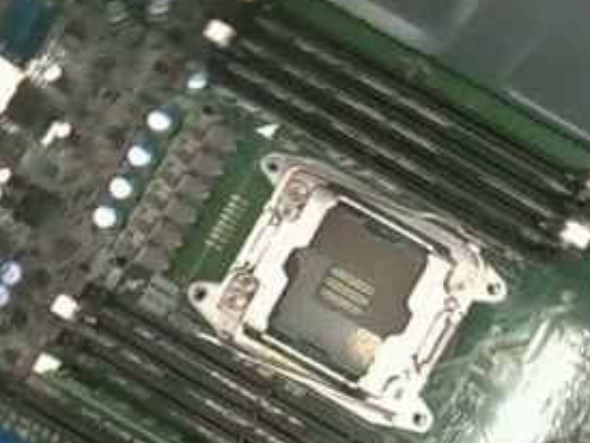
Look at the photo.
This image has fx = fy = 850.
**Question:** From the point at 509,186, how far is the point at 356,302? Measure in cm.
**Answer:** 7

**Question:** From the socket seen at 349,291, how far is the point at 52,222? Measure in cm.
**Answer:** 12

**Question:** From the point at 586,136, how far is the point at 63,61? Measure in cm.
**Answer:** 20

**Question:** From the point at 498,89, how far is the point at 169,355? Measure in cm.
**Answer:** 16

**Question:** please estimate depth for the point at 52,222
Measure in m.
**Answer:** 0.32

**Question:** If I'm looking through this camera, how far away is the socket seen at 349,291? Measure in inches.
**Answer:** 13

